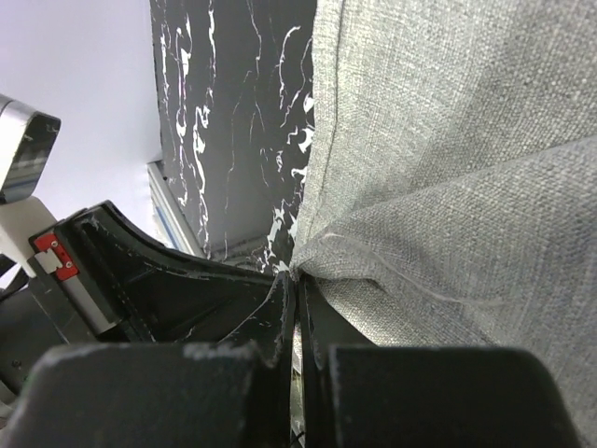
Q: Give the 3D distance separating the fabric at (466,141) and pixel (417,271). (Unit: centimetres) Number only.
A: 4.9
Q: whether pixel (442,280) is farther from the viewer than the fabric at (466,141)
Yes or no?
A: Yes.
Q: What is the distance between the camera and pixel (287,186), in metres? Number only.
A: 0.198
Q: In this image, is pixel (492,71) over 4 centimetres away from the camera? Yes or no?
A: Yes.
